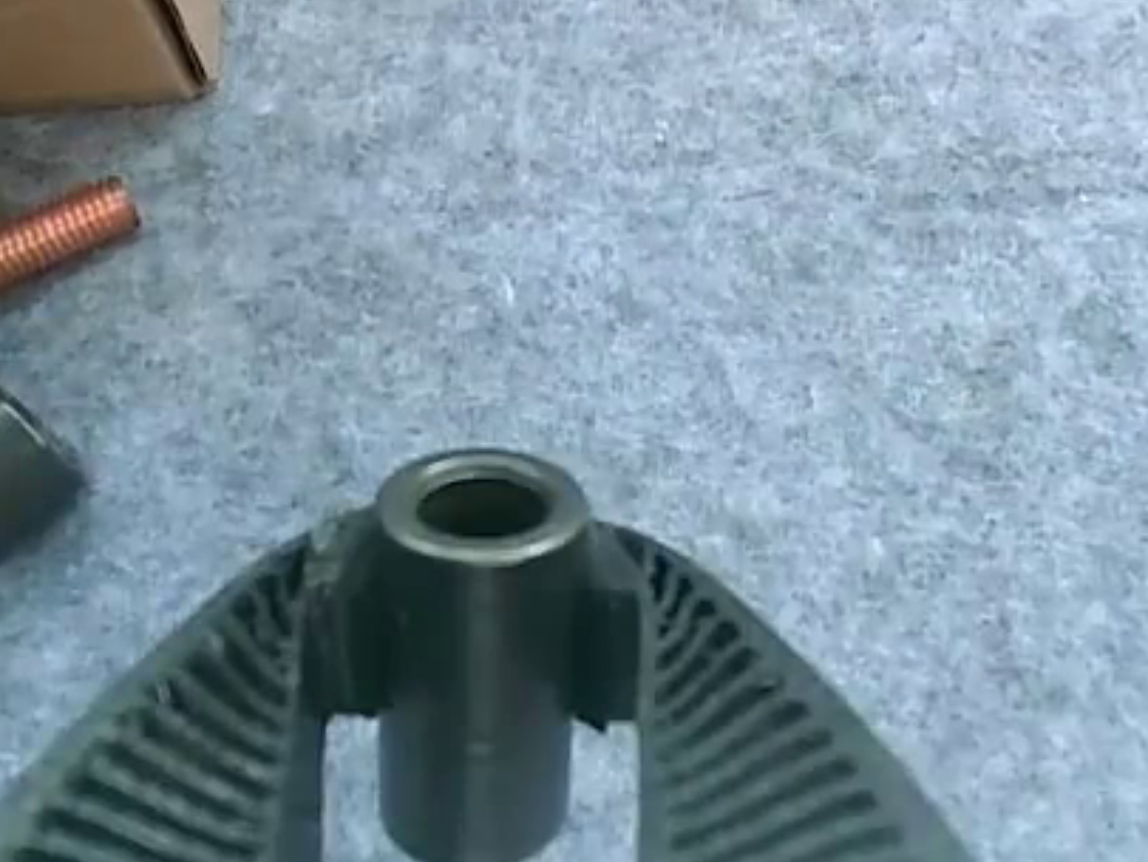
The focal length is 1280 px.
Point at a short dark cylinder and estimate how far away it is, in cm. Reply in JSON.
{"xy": [449, 727], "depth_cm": 11.3}
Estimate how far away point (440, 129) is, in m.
0.205
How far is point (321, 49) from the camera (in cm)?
20.9
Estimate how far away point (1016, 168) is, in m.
0.199
